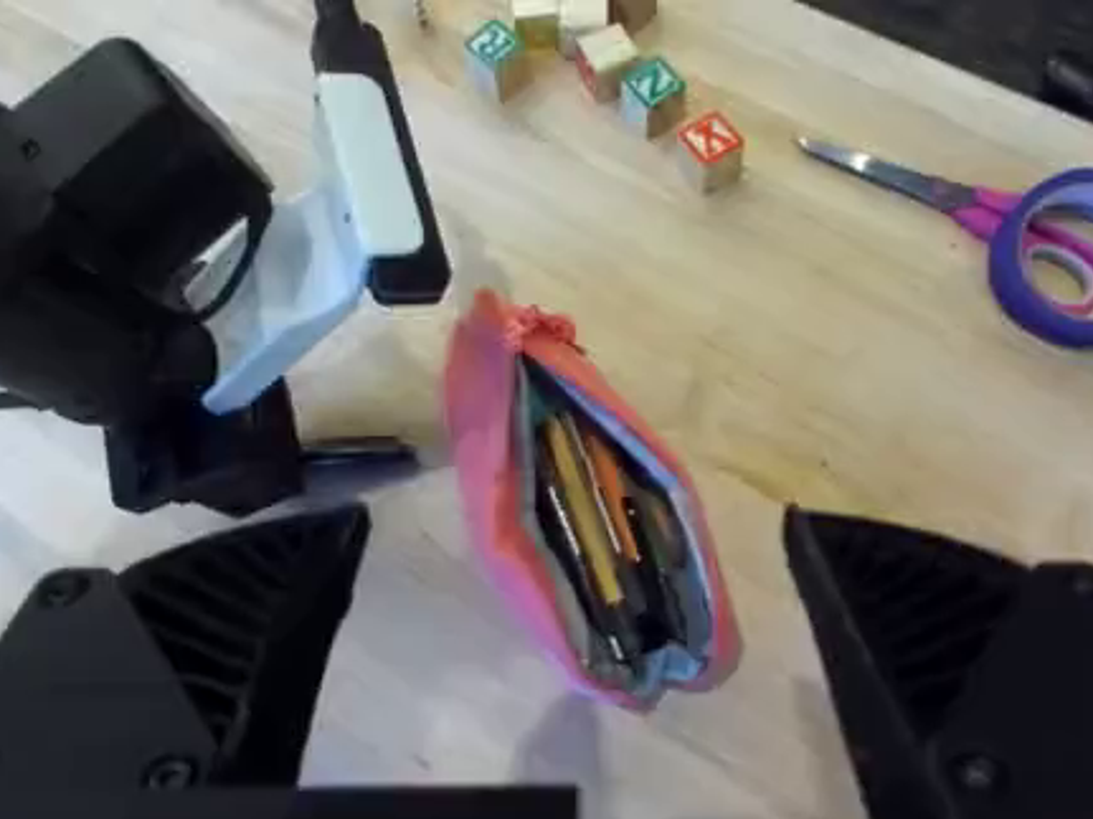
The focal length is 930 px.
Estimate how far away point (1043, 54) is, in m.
1.67
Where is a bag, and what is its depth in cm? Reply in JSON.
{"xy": [587, 521], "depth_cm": 46.7}
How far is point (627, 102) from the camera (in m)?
0.58
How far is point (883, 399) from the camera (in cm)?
52.0
